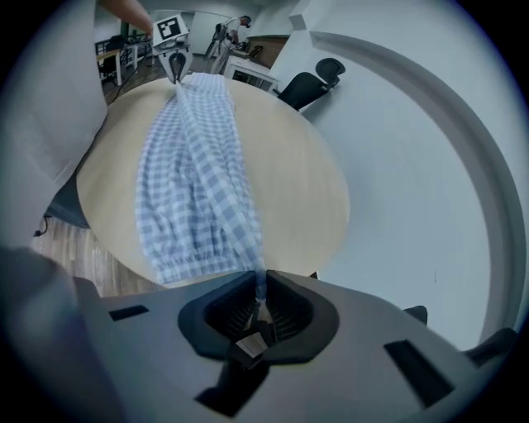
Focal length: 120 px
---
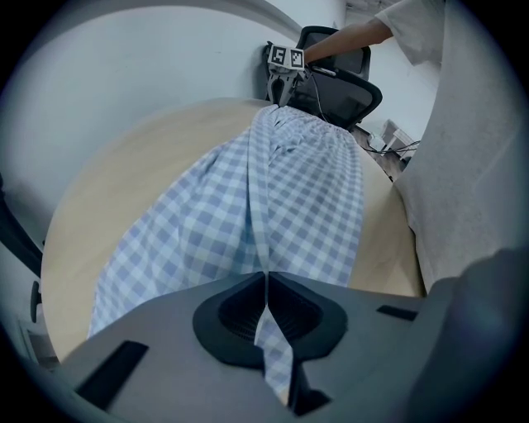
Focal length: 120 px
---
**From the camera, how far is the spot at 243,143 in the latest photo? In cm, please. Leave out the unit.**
17.2

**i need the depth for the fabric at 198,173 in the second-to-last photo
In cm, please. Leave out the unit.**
19.8

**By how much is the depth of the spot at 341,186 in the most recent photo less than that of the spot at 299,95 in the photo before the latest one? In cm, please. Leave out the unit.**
54.4

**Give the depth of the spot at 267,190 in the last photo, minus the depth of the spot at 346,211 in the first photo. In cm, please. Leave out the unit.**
-25.0

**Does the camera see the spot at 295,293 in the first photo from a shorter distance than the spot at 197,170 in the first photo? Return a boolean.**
True

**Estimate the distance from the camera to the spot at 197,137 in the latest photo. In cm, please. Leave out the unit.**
21.5

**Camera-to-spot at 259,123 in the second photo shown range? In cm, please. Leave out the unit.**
22.0

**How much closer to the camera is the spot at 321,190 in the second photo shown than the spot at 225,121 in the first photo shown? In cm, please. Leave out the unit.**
11.3

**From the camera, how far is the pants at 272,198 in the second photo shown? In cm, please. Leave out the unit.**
15.9

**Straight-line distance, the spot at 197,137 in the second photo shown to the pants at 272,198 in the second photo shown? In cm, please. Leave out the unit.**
20.7

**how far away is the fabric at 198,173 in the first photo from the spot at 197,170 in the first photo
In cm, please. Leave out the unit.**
1.1

